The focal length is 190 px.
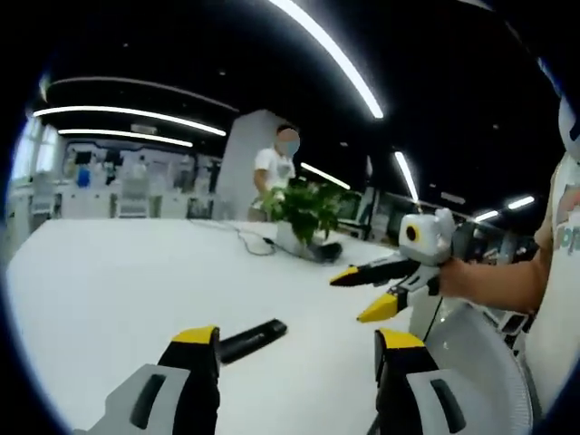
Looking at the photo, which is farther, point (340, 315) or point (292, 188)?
point (292, 188)

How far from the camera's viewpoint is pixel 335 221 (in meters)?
0.825

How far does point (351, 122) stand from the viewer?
10.153ft

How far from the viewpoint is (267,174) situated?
165.0 cm

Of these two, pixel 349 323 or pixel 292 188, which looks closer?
pixel 349 323

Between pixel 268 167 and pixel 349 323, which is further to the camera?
pixel 268 167

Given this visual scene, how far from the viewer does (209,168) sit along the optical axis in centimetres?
336.1

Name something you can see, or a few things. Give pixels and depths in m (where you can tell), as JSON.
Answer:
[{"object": "white shirt", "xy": [275, 172], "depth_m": 1.713}, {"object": "black remote control", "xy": [251, 339], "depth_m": 0.267}, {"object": "white table", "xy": [109, 272]}, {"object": "green plant", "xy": [303, 204], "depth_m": 0.771}]

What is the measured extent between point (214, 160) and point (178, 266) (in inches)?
142.95

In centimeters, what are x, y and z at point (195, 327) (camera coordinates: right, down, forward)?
(-17.9, 16.2, 26.6)

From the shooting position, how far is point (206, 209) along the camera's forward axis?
9.509 feet

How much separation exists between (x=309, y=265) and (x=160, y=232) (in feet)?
2.127

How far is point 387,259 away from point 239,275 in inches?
15.27

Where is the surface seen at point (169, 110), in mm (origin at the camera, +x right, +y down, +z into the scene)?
(-2670, -2514, 2625)

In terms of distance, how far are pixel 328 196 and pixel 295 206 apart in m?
0.153

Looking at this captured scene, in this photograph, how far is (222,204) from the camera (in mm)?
3210

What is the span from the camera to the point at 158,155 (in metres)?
2.737

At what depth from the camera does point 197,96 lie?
2.739m
